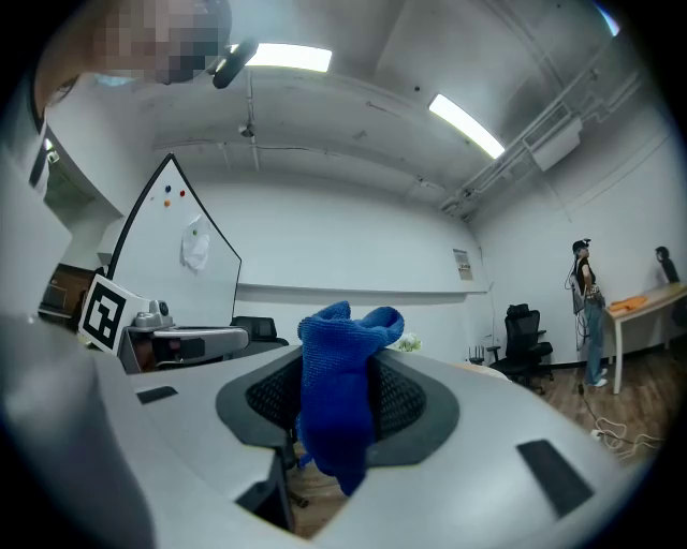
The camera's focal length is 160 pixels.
Depth of the surface at <369, 182> from the viewer? Measure in feet. Digits only. 7
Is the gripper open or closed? Closed on a blue fabric item.
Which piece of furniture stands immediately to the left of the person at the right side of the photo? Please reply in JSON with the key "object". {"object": "black office chair"}
distance from camera to the surface at <277, 272>? Measure in feet. Digits only. 5
Is the point seen at <337, 397> more distant from the camera than 0.11 feet? yes
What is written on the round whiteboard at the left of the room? The whiteboard is angular, not round.
i need the depth for the surface at <435, 276>
Measure in feet. Digits only. 7
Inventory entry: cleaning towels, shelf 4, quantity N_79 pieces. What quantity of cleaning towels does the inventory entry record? The entry records a quantity of N_79 pieces.
